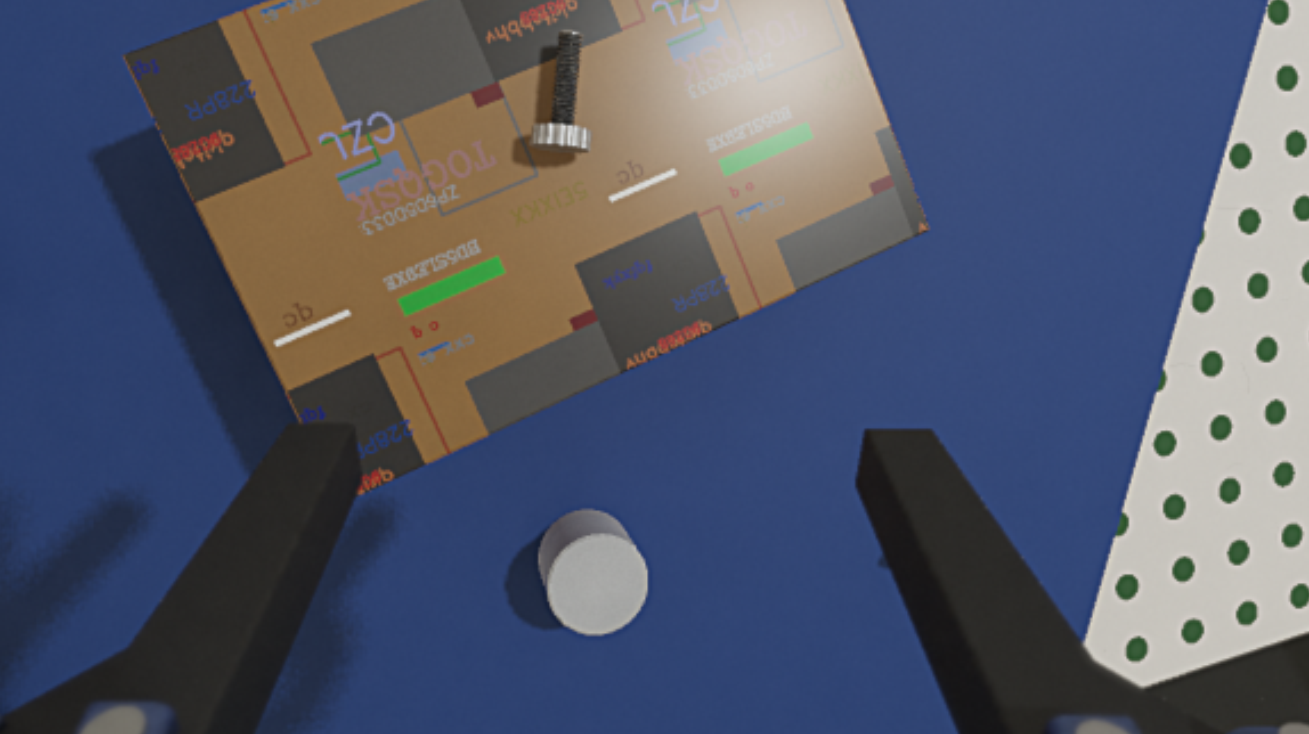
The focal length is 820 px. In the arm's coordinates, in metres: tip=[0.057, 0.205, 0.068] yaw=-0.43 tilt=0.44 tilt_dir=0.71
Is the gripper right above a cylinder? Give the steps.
Cylinder: pixel (591, 573)
Going straight down, the gripper lands at: (531, 359)
Gap right in the picture ≈ 0.021 m
Gap up in the picture ≈ -0.070 m
Picture right, in the arm's axes = (cos(yaw), sin(yaw)) = (cos(-0.43), sin(-0.43)) = (0.909, -0.417)
Picture up, in the arm's axes = (-sin(yaw), cos(yaw)) = (0.417, 0.909)
Move = gap right * picture right + gap up * picture up = 0.021 * (0.909, -0.417) + (-0.070) * (0.417, 0.909) = (-0.010, -0.072) m
Target = tip + move = (0.057, 0.205) + (-0.010, -0.072) = (0.047, 0.133) m
Length of the move = sqrt((-0.010)^2 + (-0.072)^2) = 0.073 m
Lined up (within 0.02 m)? 0.073 >= 0.02, so no
